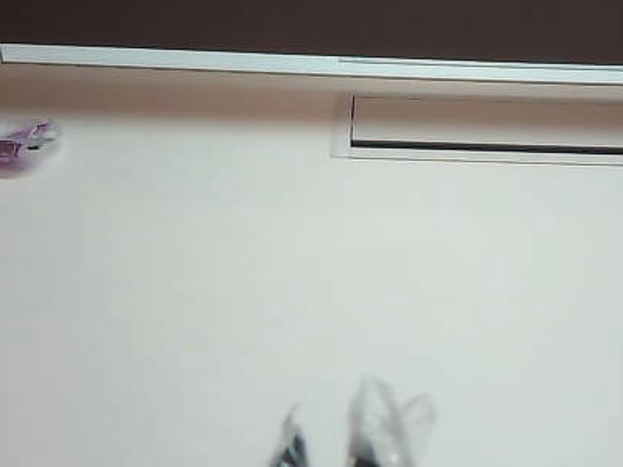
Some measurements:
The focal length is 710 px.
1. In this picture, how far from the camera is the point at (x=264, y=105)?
Around 57.9 centimetres.
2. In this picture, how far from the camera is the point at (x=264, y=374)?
Around 32.9 centimetres.
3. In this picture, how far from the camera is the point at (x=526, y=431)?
Around 29.6 centimetres.
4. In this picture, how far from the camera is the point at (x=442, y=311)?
Around 36.0 centimetres.
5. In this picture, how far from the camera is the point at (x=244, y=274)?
Around 39.2 centimetres.
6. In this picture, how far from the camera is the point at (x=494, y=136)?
Around 52.7 centimetres.
